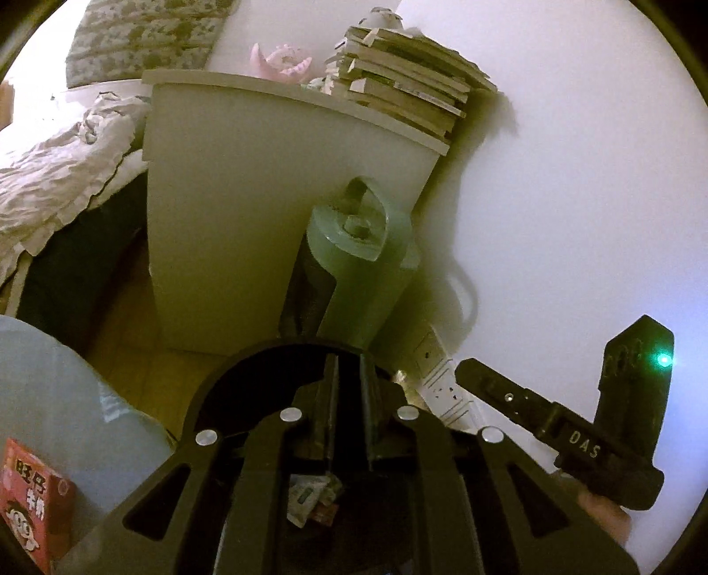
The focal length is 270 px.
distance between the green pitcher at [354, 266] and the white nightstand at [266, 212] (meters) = 0.25
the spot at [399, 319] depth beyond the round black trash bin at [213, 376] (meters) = 0.39
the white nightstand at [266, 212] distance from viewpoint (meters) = 0.51
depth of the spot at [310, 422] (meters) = 0.08
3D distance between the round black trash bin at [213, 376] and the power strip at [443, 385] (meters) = 0.39
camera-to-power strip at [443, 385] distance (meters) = 0.47
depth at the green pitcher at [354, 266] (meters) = 0.37
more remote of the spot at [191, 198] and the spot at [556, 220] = spot at [191, 198]
